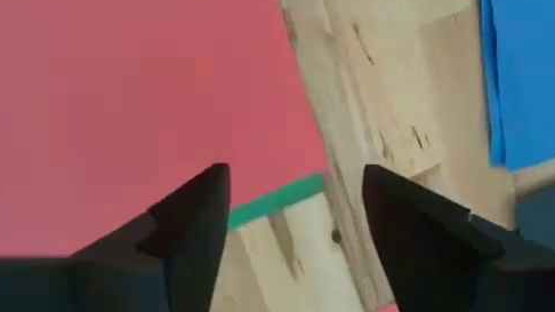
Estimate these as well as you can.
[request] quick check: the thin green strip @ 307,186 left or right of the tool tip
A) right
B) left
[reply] A) right
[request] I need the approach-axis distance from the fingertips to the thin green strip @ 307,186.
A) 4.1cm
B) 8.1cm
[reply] B) 8.1cm
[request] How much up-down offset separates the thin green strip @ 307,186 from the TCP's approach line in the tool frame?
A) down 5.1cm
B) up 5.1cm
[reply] A) down 5.1cm
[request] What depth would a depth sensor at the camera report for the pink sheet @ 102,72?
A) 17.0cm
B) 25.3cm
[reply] A) 17.0cm
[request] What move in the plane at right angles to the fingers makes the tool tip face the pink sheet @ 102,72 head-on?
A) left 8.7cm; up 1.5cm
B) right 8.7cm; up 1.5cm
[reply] A) left 8.7cm; up 1.5cm
